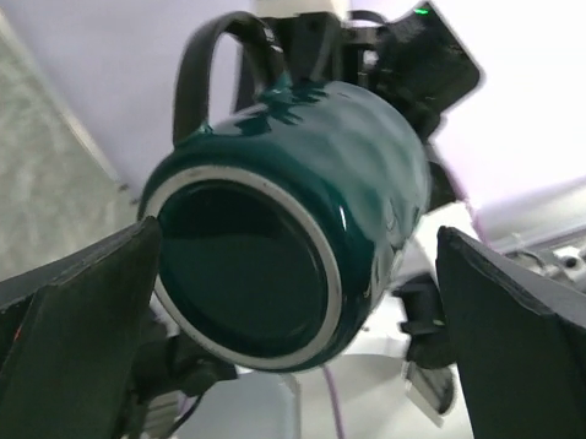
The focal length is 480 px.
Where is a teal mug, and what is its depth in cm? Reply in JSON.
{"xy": [288, 206], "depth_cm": 13.3}
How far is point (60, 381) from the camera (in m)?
0.09
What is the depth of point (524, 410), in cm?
8.4
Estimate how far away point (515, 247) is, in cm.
84.2
